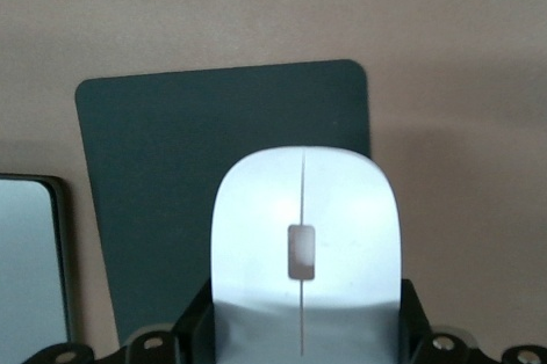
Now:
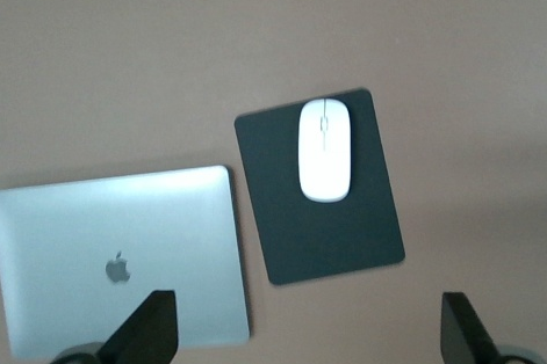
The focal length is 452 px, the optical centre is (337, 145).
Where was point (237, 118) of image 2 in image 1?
[81, 86]
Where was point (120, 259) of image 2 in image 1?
out of view
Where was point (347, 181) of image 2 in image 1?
[292, 255]
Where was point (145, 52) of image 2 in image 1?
out of view
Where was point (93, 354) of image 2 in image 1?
on the gripper
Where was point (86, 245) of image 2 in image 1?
out of view
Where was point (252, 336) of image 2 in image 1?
out of view
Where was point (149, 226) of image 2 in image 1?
out of view
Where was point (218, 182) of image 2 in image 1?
[34, 212]
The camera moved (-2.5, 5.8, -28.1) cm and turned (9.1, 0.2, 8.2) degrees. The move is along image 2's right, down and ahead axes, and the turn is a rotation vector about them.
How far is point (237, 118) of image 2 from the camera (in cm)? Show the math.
In image 1: (81, 86)
Lens distortion: small
Without the rotation = (81, 86) rotated by (-9.1, -0.2, -8.2) degrees = (79, 195)
Disparity in x = 79 - 237 = -158 px
Pixels from centre = 79 - 337 = -258 px
Depth = (focal length · move right - pixels from centre · move ahead) / disparity = (452 · (-2.5) - (-258) · (-28.1)) / (-158) = (-1130 - 7249.8) / (-158) = -8379.8 / (-158) = 53.0 cm
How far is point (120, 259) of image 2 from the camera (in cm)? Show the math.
In image 1: out of view, so can't triangulate
Estimated depth ≈ 53.8 cm
